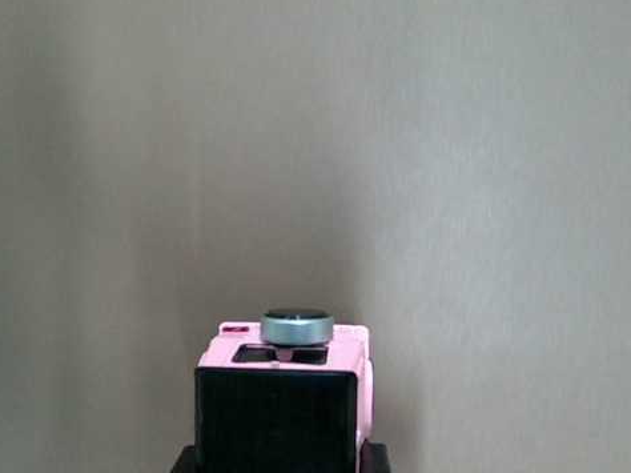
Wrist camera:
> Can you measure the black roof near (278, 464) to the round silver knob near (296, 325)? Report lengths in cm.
~3.8 centimeters
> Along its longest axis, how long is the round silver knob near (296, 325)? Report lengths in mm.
~21 millimeters
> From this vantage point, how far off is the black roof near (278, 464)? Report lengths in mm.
~135 millimeters
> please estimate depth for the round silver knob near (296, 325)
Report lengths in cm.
~14.8 centimeters
